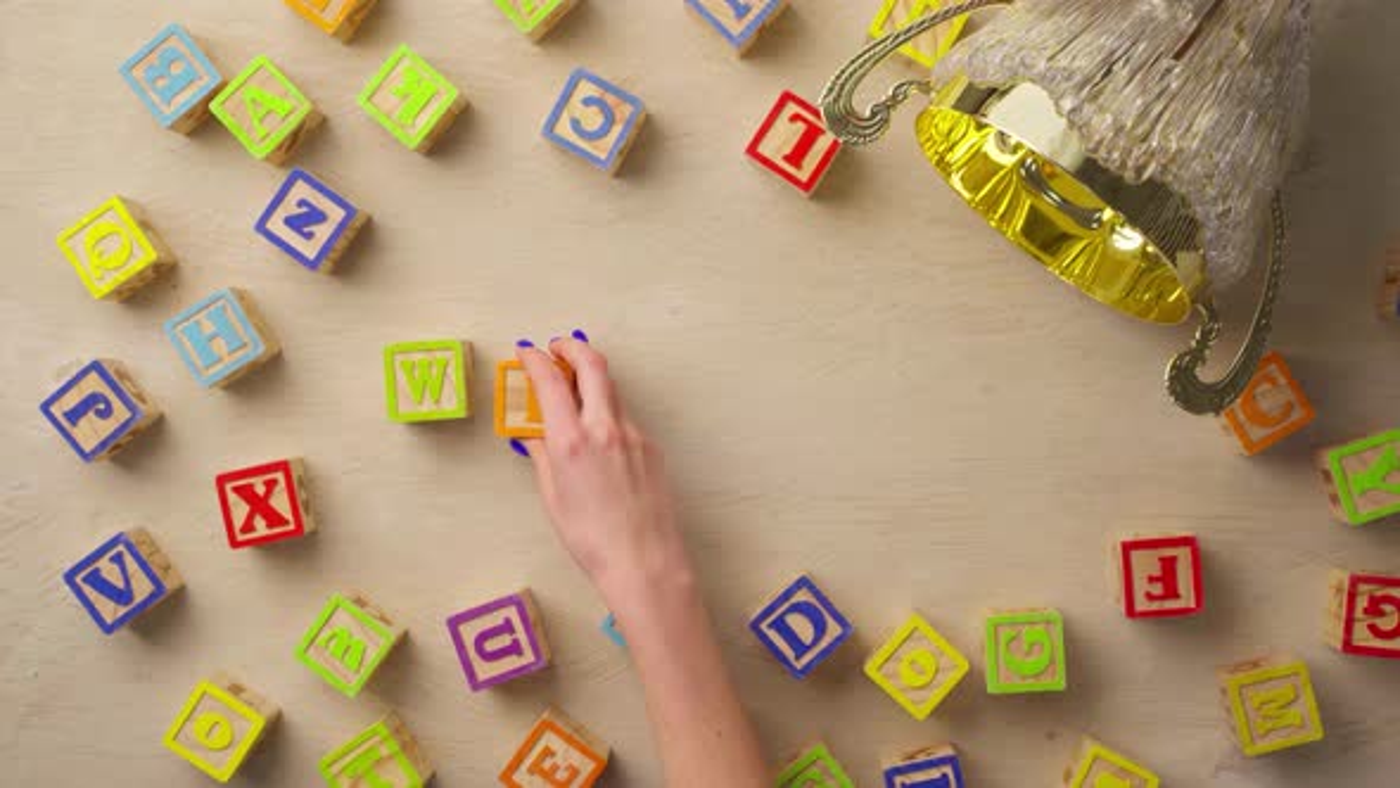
In this picture, how far from the camera is the block with letter d at (800, 627)?
Answer:
About 76.3 cm.
What distance separates the trophy handle at (1246, 354) from the scattered toy block at (100, 409)?
Answer:
About 58.1 cm.
what is distance of the blue alphabet block at (221, 338) to the camera
Answer:
About 78.1 cm.
which one closer to camera, the scattered toy block at (100, 409) or the trophy handle at (1246, 354)?
Answer:
The trophy handle.
If I'm looking through this camera, how far away is the block with letter x at (264, 504)?
Answer:
About 78.1 cm.
